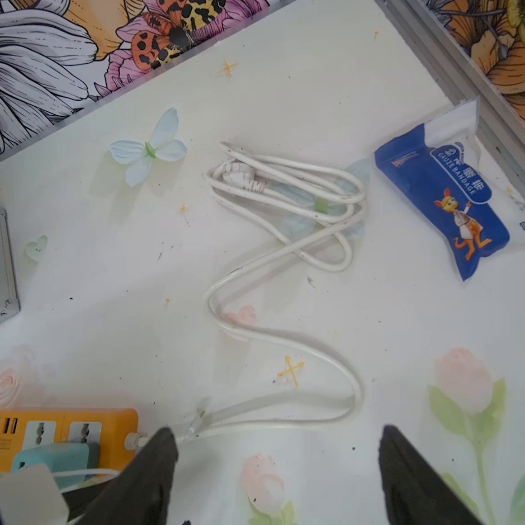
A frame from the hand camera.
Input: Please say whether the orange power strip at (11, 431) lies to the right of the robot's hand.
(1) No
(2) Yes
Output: 1
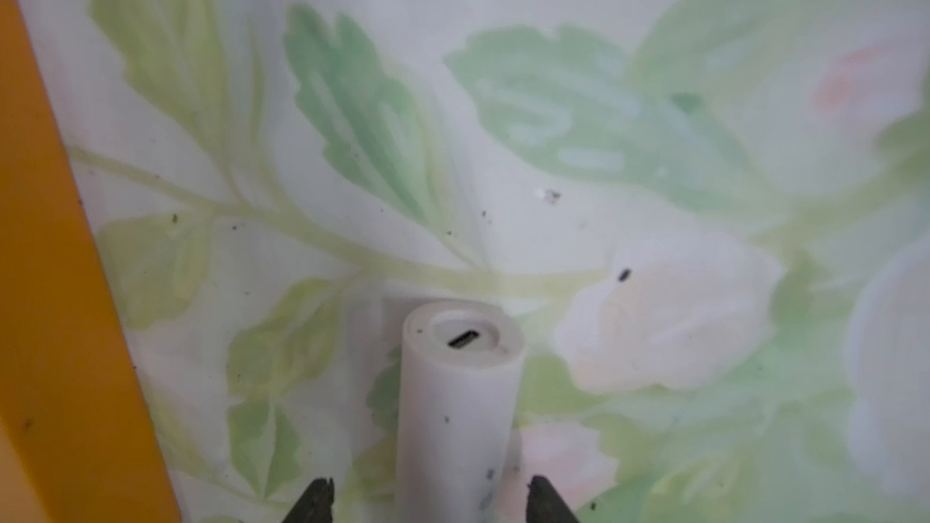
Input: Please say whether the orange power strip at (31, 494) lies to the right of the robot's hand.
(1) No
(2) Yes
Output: 1
